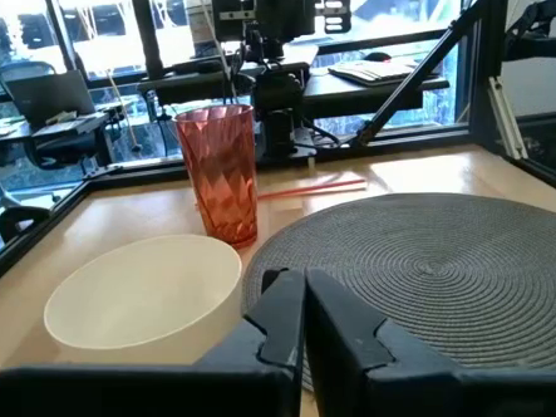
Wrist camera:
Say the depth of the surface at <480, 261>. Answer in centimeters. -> It's 40.2 centimeters away.
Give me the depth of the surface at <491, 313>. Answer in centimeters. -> It's 33.3 centimeters away.
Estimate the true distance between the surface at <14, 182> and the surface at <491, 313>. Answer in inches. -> That's roughly 146.0 inches.
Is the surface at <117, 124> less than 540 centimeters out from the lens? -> yes
